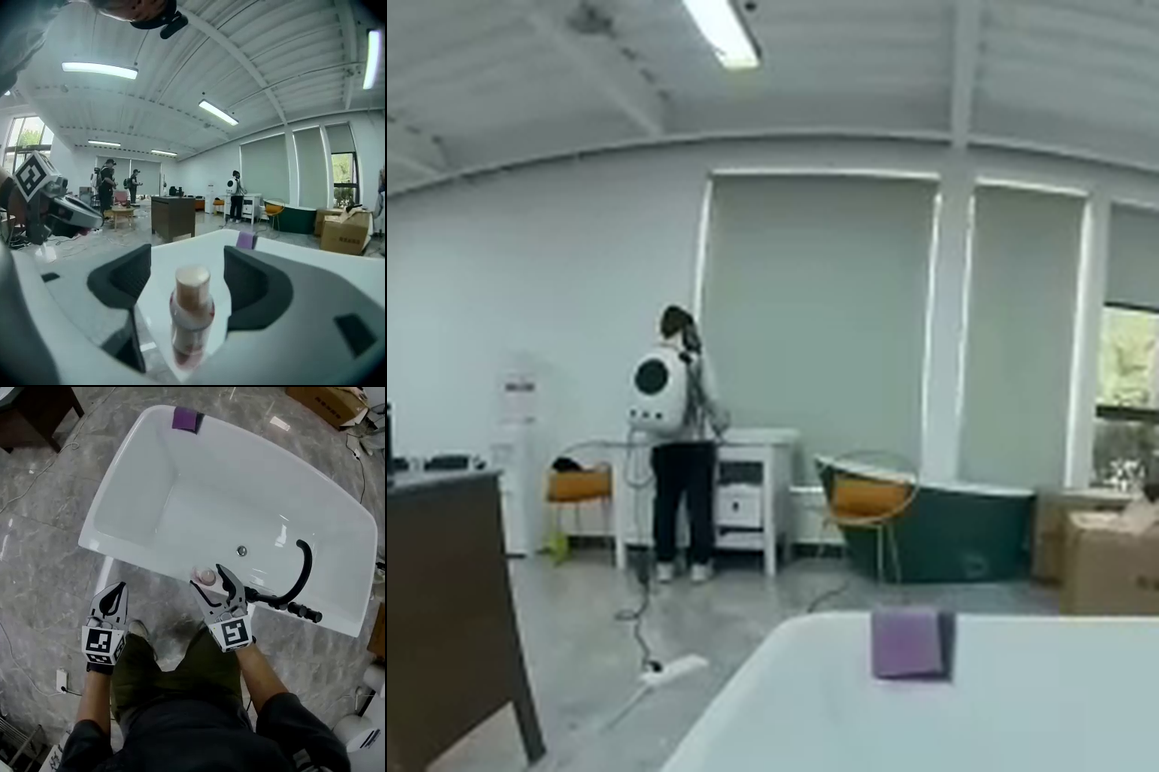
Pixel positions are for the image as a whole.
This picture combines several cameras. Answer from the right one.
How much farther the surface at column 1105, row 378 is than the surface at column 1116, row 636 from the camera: 2.60 meters.
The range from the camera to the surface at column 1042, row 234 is 3.41 meters.
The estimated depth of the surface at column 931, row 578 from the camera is 2.74 meters.
